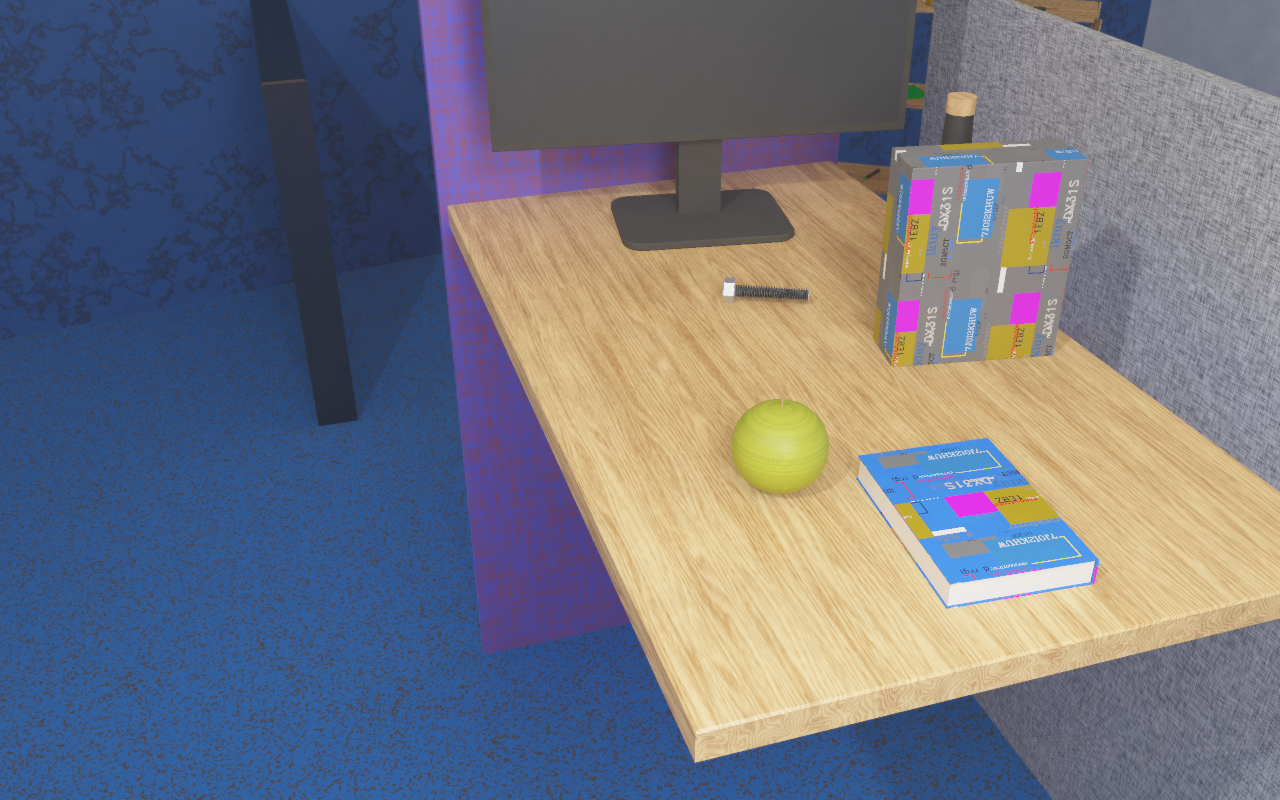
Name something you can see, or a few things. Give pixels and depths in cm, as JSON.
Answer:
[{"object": "box", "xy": [976, 250], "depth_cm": 116.5}, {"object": "monitor", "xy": [693, 92], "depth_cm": 147.2}]

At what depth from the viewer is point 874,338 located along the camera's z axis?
126.8 cm

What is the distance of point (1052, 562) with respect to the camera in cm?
90.5

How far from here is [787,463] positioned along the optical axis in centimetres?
98.3

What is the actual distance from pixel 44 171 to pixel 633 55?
2.071m

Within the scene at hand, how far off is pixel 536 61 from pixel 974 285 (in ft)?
1.937

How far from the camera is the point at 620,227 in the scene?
60.01 inches

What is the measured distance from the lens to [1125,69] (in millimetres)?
1354

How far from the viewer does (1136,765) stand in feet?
5.055

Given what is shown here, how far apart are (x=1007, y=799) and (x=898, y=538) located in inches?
38.11

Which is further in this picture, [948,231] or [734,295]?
[734,295]

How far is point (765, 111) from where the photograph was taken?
149.7cm

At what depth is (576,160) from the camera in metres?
1.648

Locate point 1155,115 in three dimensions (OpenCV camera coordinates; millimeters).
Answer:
(568, -313, 1320)

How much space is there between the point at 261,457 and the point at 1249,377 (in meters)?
1.959

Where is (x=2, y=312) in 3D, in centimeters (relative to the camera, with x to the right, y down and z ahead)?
(-160.7, -22.1, 302.0)

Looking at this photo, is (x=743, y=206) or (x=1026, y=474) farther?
(x=743, y=206)

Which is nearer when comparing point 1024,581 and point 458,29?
point 1024,581
